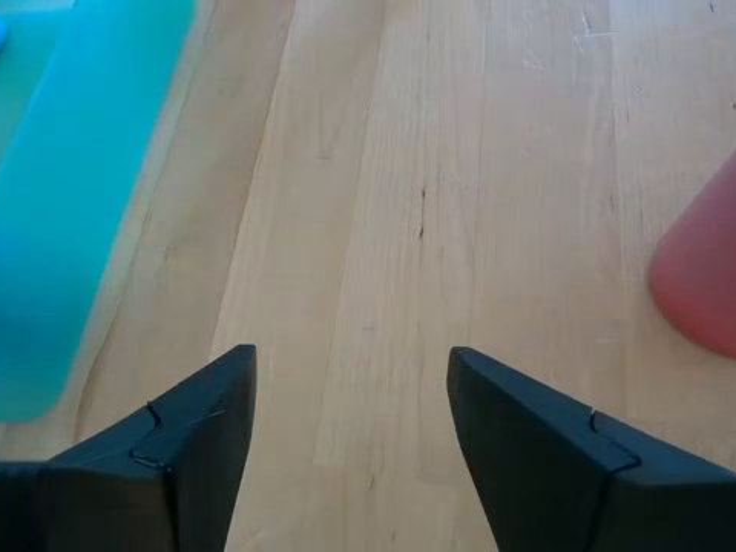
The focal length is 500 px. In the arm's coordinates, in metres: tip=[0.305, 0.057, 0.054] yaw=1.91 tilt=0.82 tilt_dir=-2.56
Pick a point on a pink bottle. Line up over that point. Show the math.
Pink bottle: pixel (721, 266)
Spot straight below the gripper: (383, 417)
Error right in the picture ~ 0.091 m
Error up in the picture ~ 0.027 m
Picture right, in the arm's axes = (cos(yaw), sin(yaw)) = (cos(1.91), sin(1.91)) = (-0.333, 0.943)
Picture up, in the arm's axes = (-sin(yaw), cos(yaw)) = (-0.943, -0.333)
Move = error right * picture right + error up * picture up = 0.091 * (-0.333, 0.943) + 0.027 * (-0.943, -0.333) = (-0.056, 0.077) m
New position = tip + move = (0.305, 0.057) + (-0.056, 0.077) = (0.249, 0.134) m
Length of the move = sqrt((-0.056)**2 + 0.077**2) = 0.095 m
Already lined up (within 0.02 m)? 0.095 >= 0.02, so no
